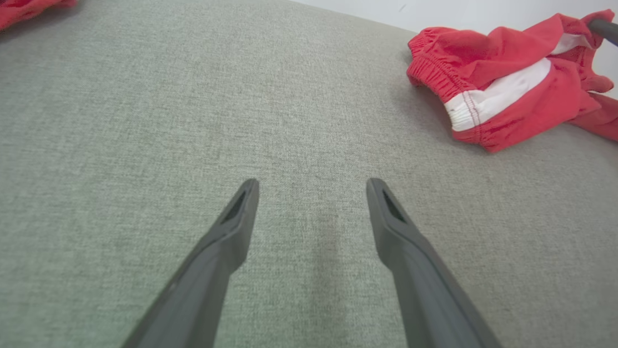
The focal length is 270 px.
Point (277, 34) and the garment located at (508, 90): distance, in cm? About 18.5 cm apart.
What distance separates point (96, 105) from the camera, in cm? 13.9 cm or so.
Check whether the garment located at (508, 90) lies at a greater depth than point (410, 199). Answer yes or no. yes
Distance from point (96, 105) to point (378, 281), in cm? It comes to 16.9 cm.
is point (378, 281) nearer to camera compared to point (277, 34)
Answer yes or no. yes
